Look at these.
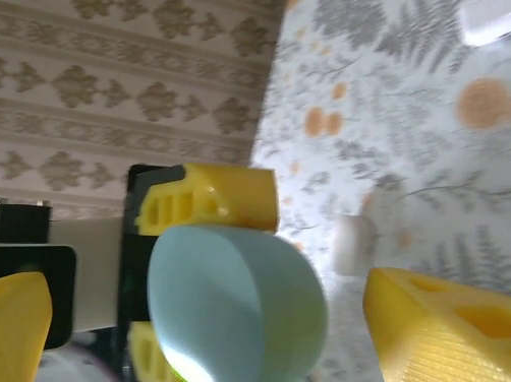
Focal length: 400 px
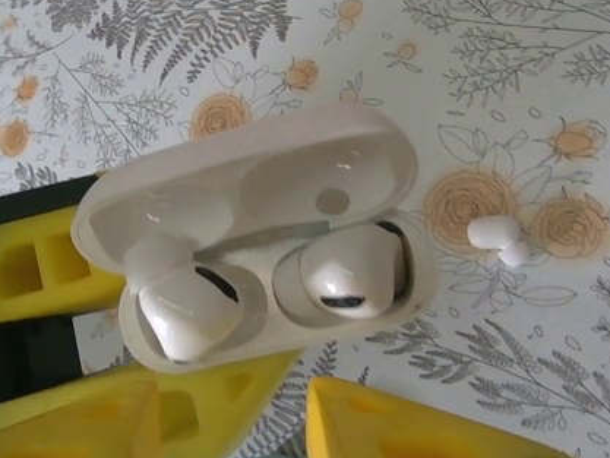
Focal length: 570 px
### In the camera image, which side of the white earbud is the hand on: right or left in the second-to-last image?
Left

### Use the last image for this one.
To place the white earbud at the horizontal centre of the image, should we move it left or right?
Right

